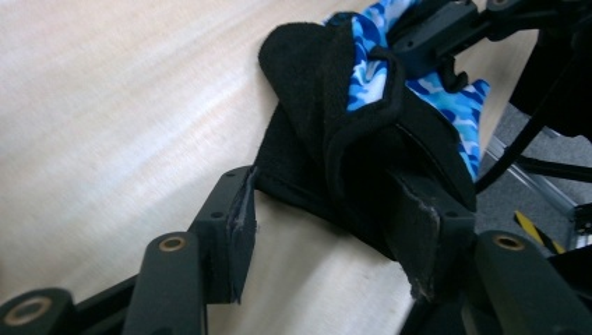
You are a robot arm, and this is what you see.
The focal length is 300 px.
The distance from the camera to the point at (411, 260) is 3.1 in.
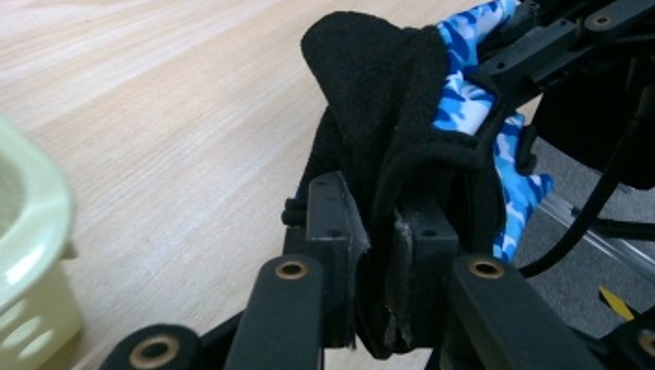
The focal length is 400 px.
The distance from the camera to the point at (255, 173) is 7.6 in.
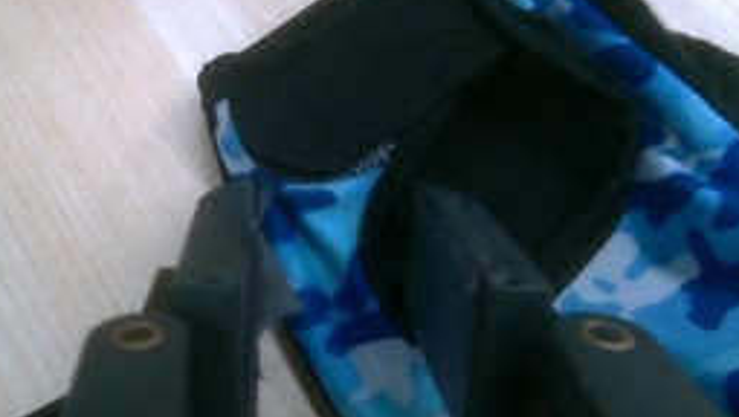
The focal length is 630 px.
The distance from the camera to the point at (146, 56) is 4.8 in.
